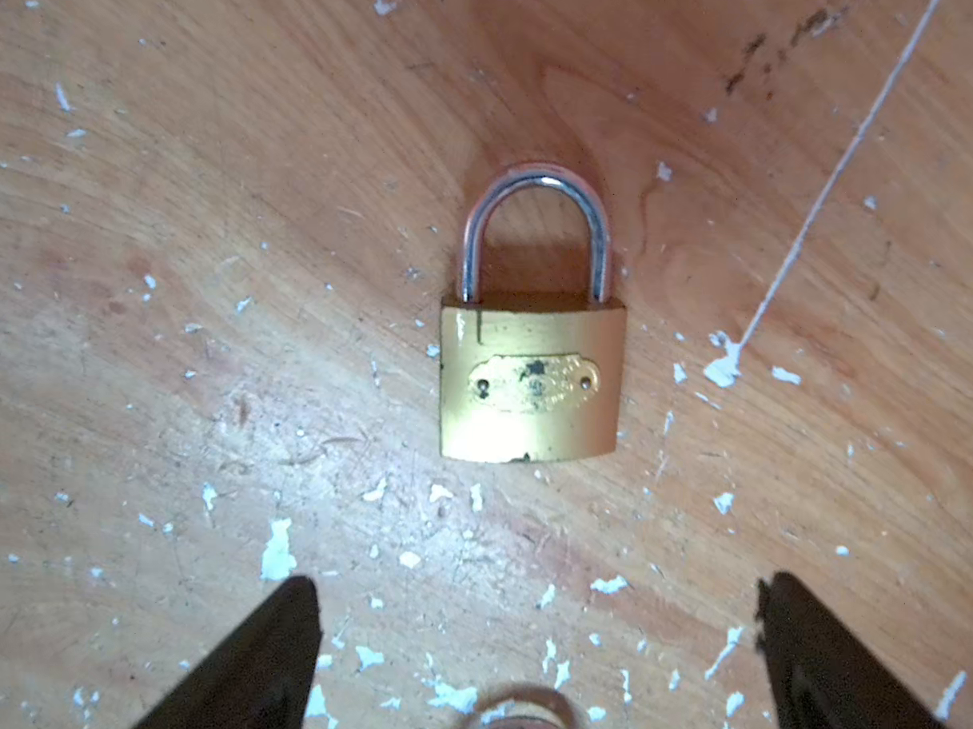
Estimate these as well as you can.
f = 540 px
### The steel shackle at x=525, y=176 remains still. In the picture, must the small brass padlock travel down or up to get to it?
up

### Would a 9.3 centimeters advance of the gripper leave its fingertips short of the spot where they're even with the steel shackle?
no

